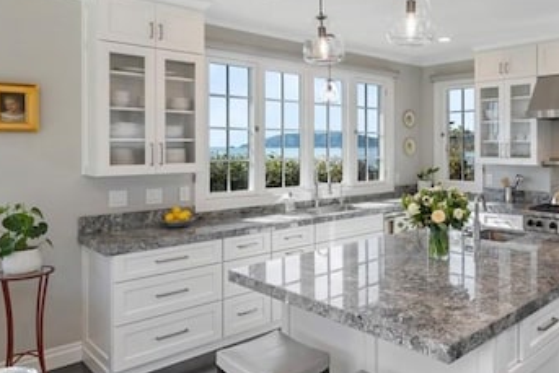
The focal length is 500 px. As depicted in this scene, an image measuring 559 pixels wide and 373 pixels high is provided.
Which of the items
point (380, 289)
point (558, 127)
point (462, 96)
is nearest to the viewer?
point (380, 289)

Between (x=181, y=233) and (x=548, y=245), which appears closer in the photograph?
(x=548, y=245)

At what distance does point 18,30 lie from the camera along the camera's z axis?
352 cm

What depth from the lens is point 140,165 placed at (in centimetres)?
378

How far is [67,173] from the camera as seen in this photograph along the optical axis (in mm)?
3738

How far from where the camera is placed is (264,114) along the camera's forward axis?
471cm

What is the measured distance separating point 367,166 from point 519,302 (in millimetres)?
3921

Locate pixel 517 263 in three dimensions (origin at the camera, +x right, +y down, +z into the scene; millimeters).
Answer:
(1153, 375, 2300)

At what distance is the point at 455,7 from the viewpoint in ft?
12.1

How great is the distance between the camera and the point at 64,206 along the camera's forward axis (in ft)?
12.3

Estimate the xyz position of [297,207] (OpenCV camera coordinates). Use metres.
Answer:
(0.20, 0.20, 4.96)

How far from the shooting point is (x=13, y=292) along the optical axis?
11.8 feet

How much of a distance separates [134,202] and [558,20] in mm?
3778

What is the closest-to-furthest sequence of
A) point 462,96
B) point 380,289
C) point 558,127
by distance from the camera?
point 380,289
point 558,127
point 462,96

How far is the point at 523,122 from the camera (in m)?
4.63

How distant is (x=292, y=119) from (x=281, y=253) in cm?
141

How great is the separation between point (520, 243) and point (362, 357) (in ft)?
4.07

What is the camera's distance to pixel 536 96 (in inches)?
171

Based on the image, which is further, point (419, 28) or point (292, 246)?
point (292, 246)

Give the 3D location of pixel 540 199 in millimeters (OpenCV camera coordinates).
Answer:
(2664, 139, 4794)

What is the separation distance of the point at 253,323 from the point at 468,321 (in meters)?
2.65

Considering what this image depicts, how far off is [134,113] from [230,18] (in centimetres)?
120

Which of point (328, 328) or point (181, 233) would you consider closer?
point (328, 328)
